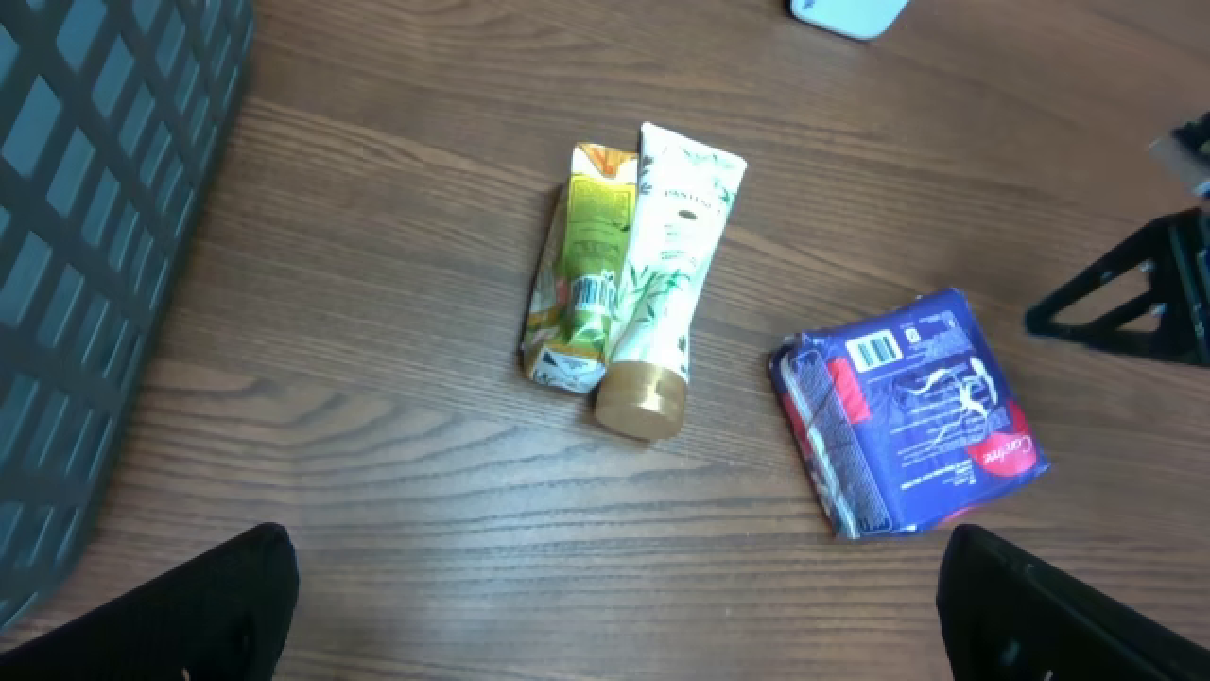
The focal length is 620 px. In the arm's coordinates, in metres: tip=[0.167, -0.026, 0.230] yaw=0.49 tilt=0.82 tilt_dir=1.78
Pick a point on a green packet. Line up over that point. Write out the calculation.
Green packet: pixel (573, 301)
Where the gripper would land: (467, 549)
Error right in the image ≈ 0.039 m
Error up in the image ≈ 0.120 m
Image right, in the arm's axes = (cos(yaw), sin(yaw)) = (cos(0.49), sin(0.49)) = (0.882, 0.471)
Image up, in the arm's axes = (-sin(yaw), cos(yaw)) = (-0.471, 0.882)
Move = error right × image right + error up × image up = 0.039 × (0.882, 0.471) + 0.120 × (-0.471, 0.882) = (-0.022, 0.124) m
New position = tip + move = (0.167, -0.026) + (-0.022, 0.124) = (0.145, 0.098) m
Length of the move = √((-0.022)² + 0.124²) = 0.126 m
Lined up to begin with (within 0.02 m)? 0.126 ≥ 0.02, so no
